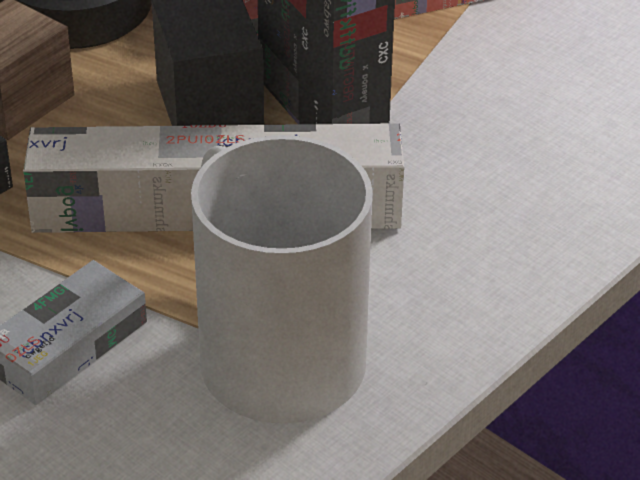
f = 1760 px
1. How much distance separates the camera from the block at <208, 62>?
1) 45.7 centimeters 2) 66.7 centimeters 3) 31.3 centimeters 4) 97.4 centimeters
4
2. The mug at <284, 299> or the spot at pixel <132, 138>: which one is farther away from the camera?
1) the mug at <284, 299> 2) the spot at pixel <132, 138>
2
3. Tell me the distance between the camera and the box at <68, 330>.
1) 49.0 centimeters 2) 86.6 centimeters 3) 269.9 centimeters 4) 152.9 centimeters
2
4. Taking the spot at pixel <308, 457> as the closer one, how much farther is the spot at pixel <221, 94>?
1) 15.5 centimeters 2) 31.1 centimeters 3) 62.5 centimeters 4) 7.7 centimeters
1
